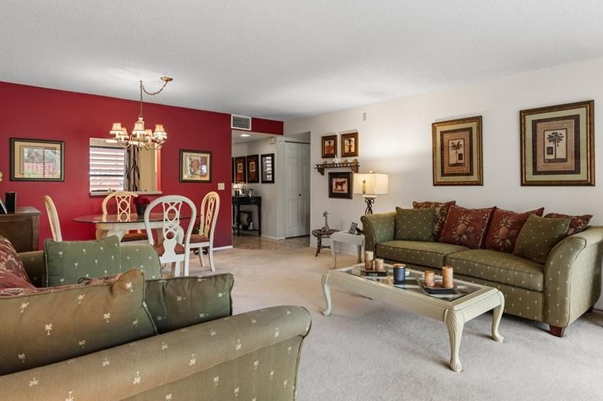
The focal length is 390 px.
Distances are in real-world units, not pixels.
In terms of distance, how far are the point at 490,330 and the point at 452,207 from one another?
1.66 m

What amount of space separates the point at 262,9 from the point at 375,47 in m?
1.13

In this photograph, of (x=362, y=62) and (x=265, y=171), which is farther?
(x=265, y=171)

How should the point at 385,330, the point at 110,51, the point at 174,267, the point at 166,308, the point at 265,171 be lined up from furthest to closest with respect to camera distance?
the point at 265,171 → the point at 174,267 → the point at 110,51 → the point at 385,330 → the point at 166,308

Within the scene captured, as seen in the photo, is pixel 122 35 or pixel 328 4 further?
pixel 122 35

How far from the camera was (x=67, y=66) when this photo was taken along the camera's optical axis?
4.19m

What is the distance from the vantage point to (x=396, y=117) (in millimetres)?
5308

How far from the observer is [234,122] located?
6.85 metres

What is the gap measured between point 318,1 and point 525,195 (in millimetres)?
3020

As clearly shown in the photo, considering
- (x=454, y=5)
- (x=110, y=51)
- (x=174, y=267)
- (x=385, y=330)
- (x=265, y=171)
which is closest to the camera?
(x=454, y=5)

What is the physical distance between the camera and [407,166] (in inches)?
205

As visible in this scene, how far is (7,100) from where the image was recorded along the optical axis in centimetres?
499

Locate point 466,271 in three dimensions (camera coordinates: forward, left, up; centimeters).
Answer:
(333, -147, -63)

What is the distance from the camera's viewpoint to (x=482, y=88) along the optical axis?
14.1 ft

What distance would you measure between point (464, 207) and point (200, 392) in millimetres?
4065

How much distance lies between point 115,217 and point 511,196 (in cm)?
447

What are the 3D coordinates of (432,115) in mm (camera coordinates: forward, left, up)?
(4858, -1715, 1109)

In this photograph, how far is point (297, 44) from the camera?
131 inches

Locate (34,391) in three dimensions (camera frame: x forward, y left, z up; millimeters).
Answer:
(923, 574, -413)

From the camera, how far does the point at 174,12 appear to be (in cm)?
276

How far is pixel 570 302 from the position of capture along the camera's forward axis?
272cm

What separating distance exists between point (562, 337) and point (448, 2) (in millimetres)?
2548

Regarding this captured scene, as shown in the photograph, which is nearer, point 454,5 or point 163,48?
point 454,5
